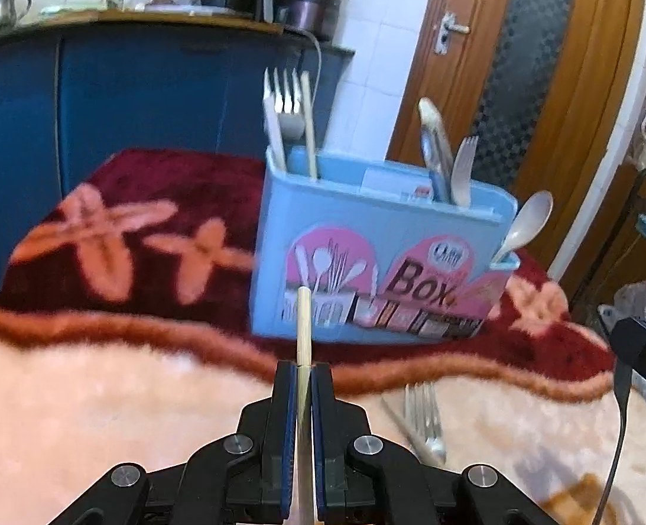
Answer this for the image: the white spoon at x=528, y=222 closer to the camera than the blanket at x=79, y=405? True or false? false
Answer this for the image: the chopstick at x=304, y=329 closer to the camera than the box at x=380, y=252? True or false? true
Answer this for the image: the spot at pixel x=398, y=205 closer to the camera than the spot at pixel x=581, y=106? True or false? true
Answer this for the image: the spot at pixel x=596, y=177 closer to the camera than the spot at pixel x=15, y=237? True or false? false
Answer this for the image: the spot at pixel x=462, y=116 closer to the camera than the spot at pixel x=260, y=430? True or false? false
